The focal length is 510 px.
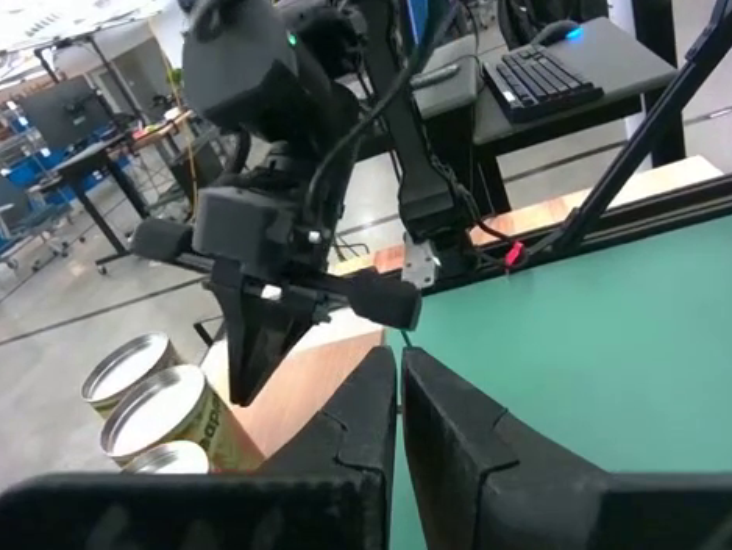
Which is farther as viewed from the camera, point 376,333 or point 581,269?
point 581,269

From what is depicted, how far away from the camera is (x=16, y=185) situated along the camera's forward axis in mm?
4963

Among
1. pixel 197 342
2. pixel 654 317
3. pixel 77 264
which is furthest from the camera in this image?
pixel 77 264

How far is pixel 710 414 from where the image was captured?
16.33 inches

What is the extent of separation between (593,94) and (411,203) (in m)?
0.504

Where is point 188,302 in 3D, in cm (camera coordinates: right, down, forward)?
(-112.3, 17.2, 314.8)

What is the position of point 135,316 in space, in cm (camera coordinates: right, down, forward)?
(-153.6, 27.4, 330.2)

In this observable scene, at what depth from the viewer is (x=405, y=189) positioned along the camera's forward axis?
24.67 inches

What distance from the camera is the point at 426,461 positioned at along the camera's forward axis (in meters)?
0.080

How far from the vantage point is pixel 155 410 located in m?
0.314

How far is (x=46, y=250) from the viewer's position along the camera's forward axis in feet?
17.039

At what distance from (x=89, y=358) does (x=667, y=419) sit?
3.297m

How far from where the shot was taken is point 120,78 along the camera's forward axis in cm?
464.0

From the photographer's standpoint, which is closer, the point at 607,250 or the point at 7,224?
the point at 607,250

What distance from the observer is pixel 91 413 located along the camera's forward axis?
98.67 inches

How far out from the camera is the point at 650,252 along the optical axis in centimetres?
60.4

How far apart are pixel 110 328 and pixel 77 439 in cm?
107.5

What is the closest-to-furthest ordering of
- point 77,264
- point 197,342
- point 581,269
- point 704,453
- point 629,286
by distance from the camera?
point 704,453, point 629,286, point 581,269, point 197,342, point 77,264

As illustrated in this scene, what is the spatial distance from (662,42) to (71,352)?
350.6 cm

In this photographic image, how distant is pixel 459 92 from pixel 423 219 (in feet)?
1.557

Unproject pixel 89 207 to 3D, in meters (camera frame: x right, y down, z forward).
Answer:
(-2.251, -0.553, 4.034)

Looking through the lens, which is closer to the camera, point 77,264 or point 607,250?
point 607,250

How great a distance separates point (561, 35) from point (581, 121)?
48.8 centimetres
